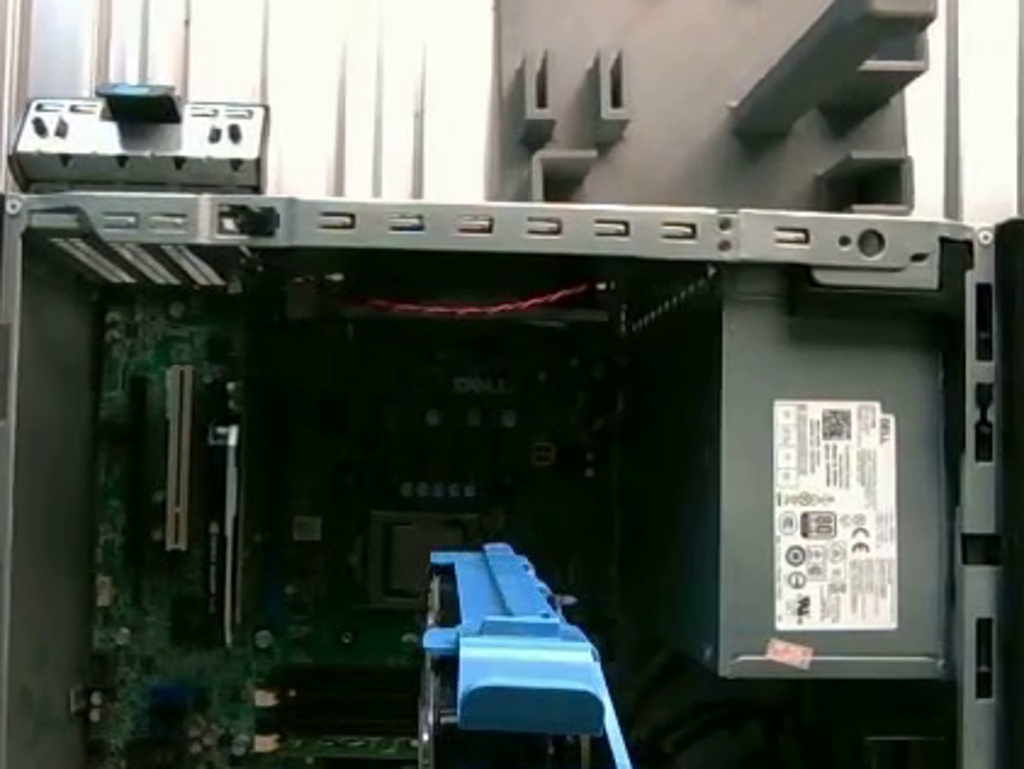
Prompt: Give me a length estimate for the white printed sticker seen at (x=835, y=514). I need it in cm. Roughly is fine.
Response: 8

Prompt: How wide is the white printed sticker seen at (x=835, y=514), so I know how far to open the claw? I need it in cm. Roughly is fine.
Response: 4

